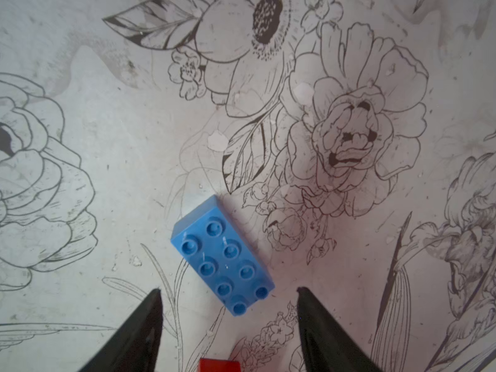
The blue lego brick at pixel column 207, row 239 — how far ahead of the fingertips along the approach axis? No need to be exact. Spell it out.
Answer:
Three centimetres
Test item: indicate whether the blue lego brick is located left or right of the gripper.
Answer:
Left
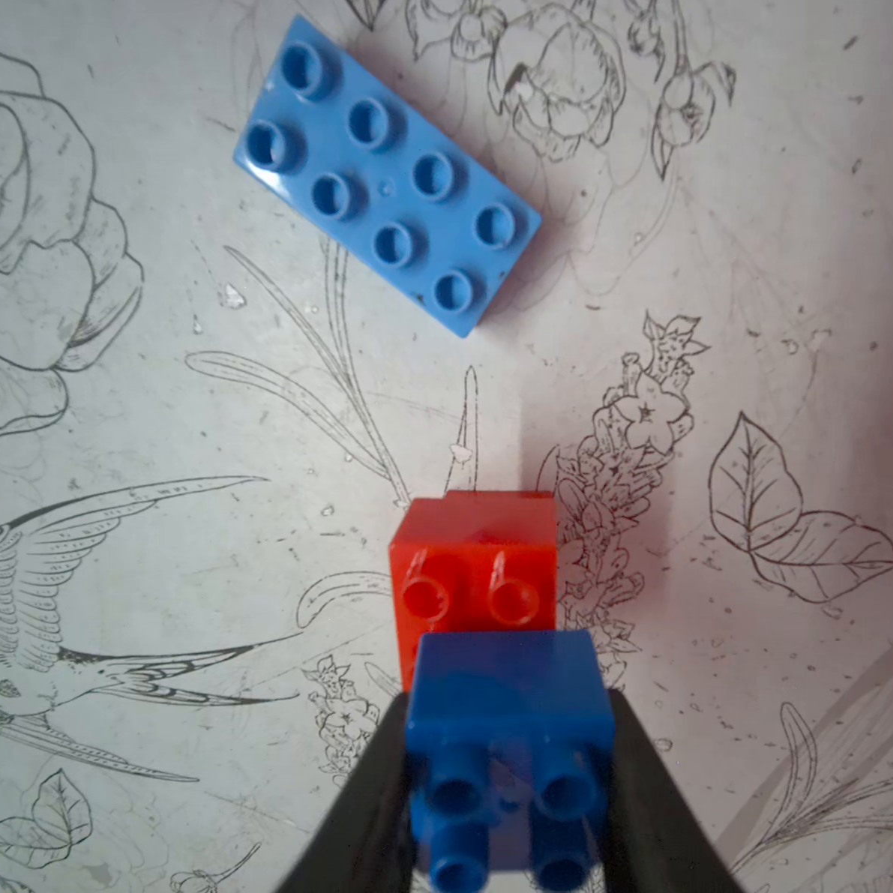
The short blue brick at pixel column 337, row 145 — how far ahead of the fingertips along the approach axis? No need to be exact. Spell it out.
Answer:
Six centimetres
Test item: indicate whether the short blue brick at pixel column 337, row 145 is located left or right of the gripper.
Answer:
Left
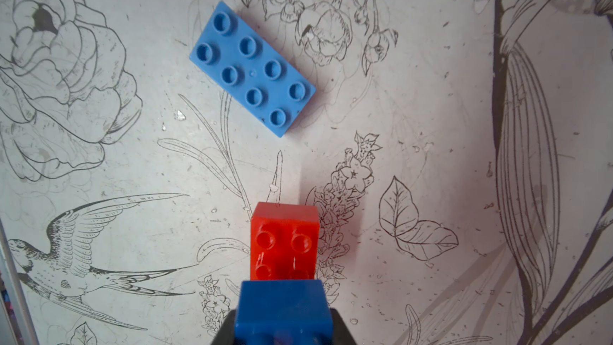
The short blue studded plastic brick at pixel column 232, row 55 — how far ahead of the fingertips along the approach axis? No need to be exact. Spell it out.
Answer:
Eight centimetres
Test item: indicate whether the short blue studded plastic brick at pixel column 232, row 55 is located left or right of the gripper.
Answer:
Left
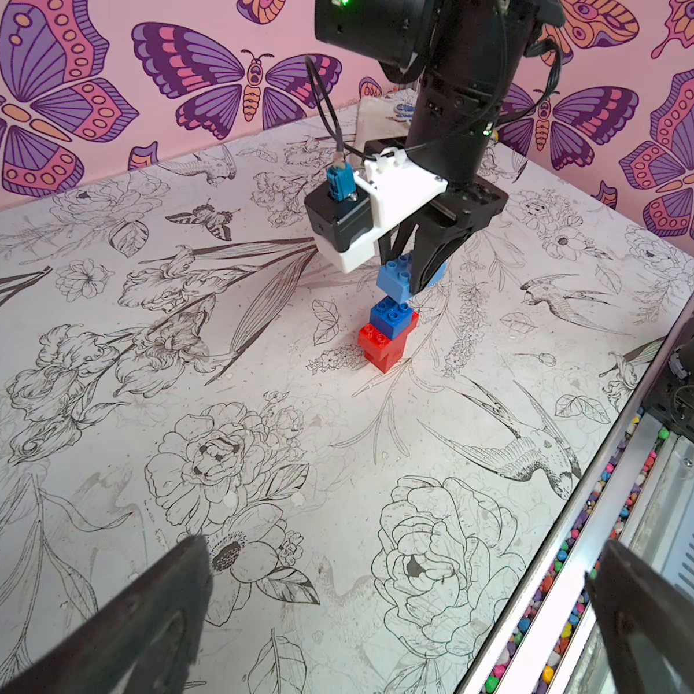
The short blue brick at pixel column 392, row 314 — how far ahead of the fingertips along the approach axis? No need to be exact. Spell it out.
Answer:
Twenty-nine centimetres
Test item: indicate whether the short blue brick at pixel column 392, row 314 is located left or right of the gripper.
Answer:
Left
